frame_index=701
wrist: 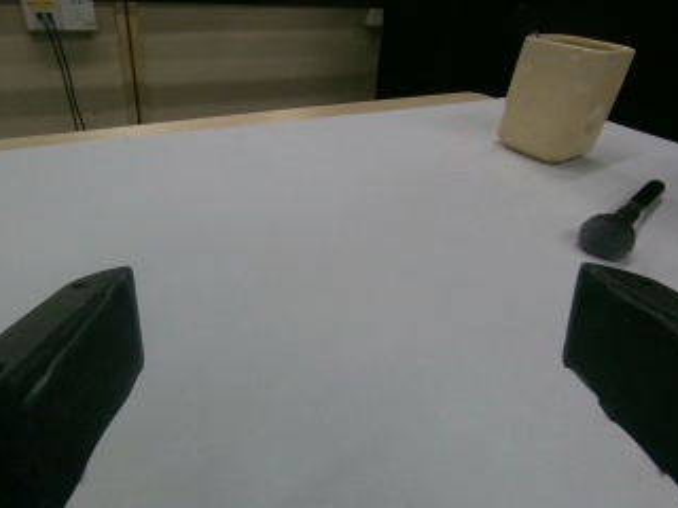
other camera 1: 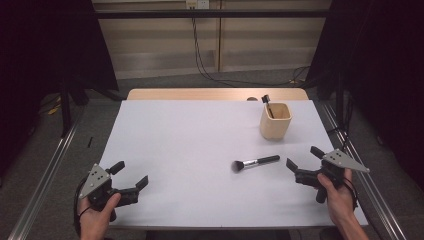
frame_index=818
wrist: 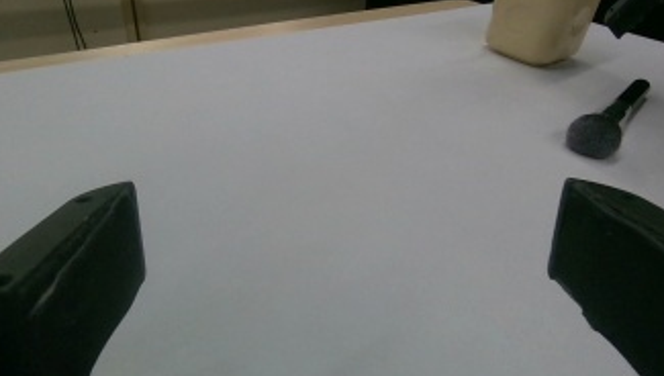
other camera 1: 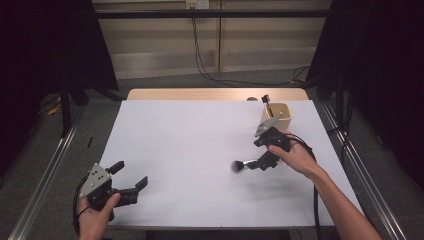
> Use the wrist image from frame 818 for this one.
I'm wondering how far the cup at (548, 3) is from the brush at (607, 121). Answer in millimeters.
170 millimeters
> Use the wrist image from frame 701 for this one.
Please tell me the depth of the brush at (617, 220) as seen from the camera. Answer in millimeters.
330 millimeters
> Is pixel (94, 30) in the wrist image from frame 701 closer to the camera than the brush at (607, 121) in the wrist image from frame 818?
nope
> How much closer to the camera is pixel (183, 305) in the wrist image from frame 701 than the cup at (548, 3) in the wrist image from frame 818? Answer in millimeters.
193 millimeters
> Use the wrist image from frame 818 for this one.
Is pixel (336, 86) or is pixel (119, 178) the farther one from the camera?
pixel (336, 86)
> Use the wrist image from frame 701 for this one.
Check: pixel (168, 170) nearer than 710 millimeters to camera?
yep
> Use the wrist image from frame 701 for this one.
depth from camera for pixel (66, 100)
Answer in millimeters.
1288 millimeters
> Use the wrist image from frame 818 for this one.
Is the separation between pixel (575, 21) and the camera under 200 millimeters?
nope
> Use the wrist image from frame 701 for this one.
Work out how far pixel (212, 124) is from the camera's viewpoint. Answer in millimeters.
534 millimeters
